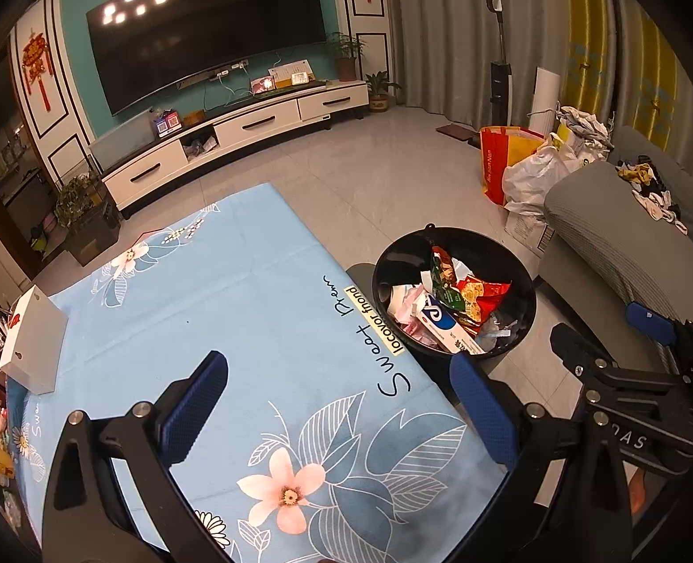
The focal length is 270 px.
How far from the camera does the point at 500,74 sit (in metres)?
1.042

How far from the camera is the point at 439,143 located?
5.050 ft

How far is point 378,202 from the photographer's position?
114.7 centimetres

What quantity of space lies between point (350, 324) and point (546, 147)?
0.903m

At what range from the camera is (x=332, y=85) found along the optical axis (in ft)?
5.398

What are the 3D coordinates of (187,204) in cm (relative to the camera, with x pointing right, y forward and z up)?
(-93.0, 134.8, 44.6)

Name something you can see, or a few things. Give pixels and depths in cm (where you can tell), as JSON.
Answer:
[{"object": "round black bin", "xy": [526, 298], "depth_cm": 30.2}, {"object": "white box", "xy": [33, 340]}, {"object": "blue-and-white carton", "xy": [442, 322], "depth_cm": 30.9}, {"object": "blue flowered tablecloth", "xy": [243, 302], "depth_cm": 33.6}, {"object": "TV cabinet", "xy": [243, 130], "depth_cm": 148.9}]

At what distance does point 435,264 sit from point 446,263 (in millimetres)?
37

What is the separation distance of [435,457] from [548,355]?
0.684 meters

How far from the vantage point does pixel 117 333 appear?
313 mm

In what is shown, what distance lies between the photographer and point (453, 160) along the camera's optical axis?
4.527ft

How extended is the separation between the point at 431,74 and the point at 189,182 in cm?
210.8

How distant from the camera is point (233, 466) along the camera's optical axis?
0.205m

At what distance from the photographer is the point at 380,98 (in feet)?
6.410

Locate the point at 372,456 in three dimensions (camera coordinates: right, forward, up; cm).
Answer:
(2.5, 21.1, -16.0)

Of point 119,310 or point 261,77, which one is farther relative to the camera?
point 261,77

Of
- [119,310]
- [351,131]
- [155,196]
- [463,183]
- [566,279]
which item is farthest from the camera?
[351,131]

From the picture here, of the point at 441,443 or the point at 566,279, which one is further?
the point at 566,279
